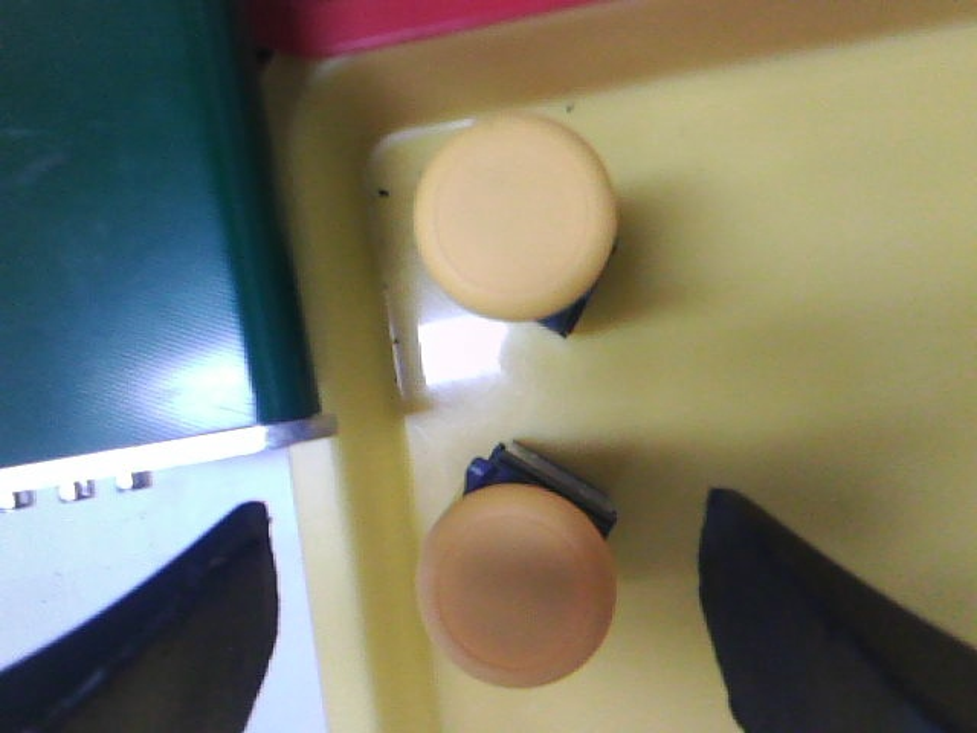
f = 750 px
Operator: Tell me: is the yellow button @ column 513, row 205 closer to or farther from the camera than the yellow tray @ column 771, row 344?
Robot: closer
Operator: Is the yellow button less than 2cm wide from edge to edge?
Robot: No
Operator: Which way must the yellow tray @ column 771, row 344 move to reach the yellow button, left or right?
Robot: left
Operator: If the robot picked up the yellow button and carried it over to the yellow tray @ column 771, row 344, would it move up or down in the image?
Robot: down
